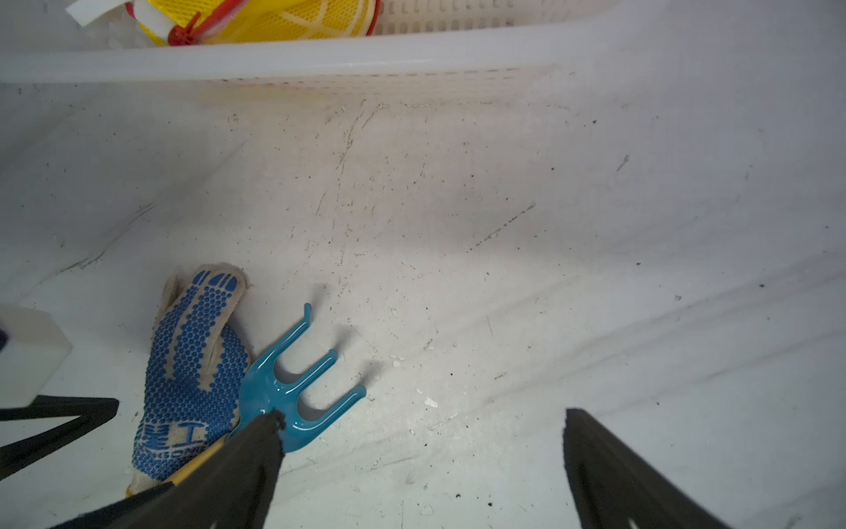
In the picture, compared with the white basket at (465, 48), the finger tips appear lower.
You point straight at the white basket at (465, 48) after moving 2 cm right and 10 cm up.
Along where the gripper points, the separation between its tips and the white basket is 8 cm.
